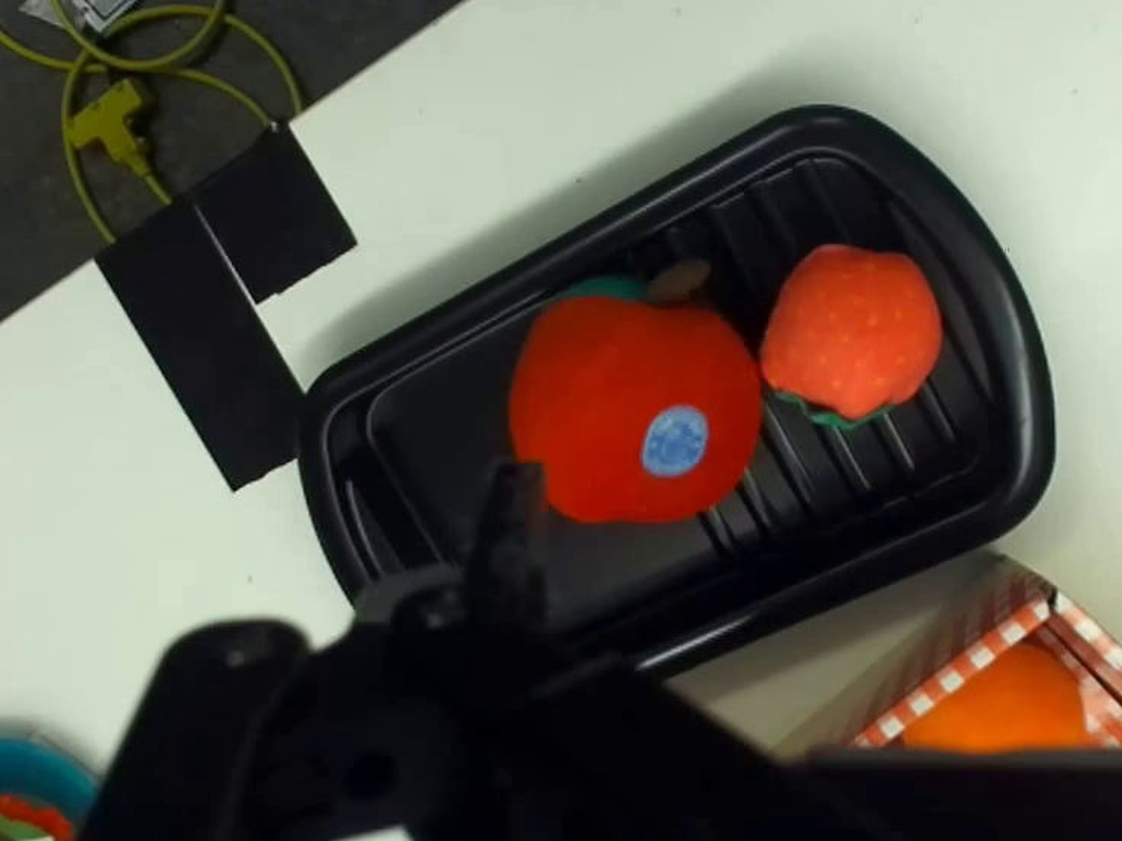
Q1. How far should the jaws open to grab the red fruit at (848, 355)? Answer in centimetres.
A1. 5 cm.

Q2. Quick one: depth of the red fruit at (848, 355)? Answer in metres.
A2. 0.33 m.

